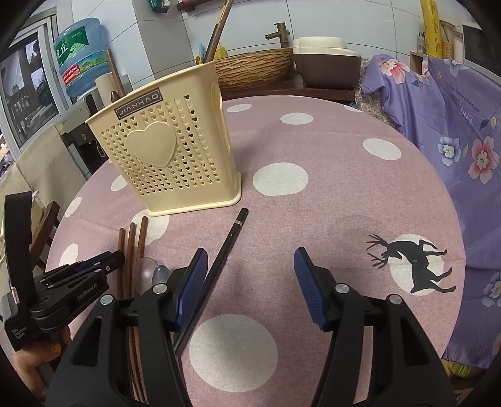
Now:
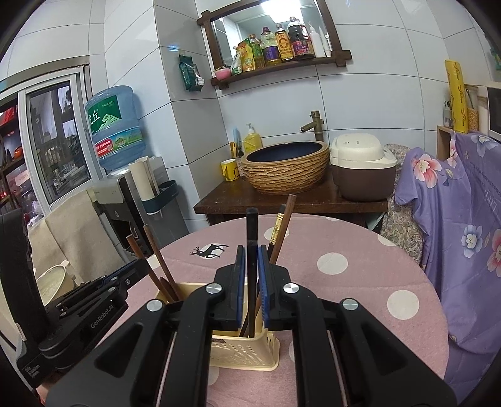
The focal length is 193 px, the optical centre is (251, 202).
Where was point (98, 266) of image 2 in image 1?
[68, 199]
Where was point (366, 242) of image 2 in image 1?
[332, 108]
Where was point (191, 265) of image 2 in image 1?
hidden
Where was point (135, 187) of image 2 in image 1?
[101, 102]
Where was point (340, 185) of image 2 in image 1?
[303, 73]
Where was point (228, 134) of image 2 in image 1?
[194, 50]
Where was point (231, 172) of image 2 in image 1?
hidden
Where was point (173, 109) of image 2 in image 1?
[139, 27]
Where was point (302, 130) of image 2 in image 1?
[267, 37]
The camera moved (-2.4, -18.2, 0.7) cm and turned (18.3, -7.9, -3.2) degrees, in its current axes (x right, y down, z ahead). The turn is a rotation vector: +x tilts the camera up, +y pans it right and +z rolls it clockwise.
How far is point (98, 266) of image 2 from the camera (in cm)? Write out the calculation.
Same point in image 1: (68, 199)
Lens distortion: too large to triangulate
Estimated depth ≈ 76.4 cm
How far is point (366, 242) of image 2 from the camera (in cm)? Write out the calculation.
Same point in image 1: (332, 108)
Lens distortion: too large to triangulate
Estimated depth ≈ 40.7 cm
